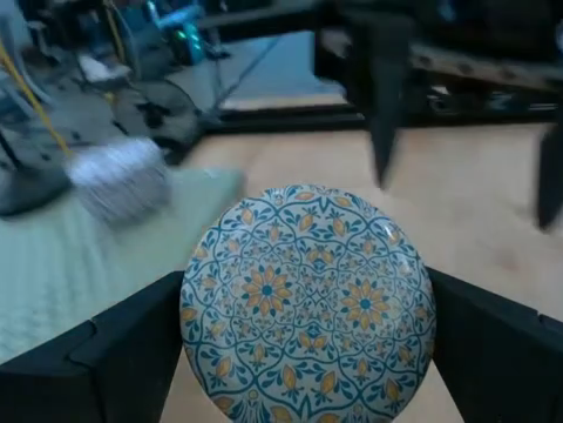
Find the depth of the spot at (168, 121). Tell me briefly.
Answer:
Its depth is about 243.1 centimeters.
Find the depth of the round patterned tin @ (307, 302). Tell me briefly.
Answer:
Its depth is about 8.6 centimeters.
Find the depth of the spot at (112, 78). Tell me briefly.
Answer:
Its depth is about 362.6 centimeters.
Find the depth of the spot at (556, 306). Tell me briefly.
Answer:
Its depth is about 31.8 centimeters.
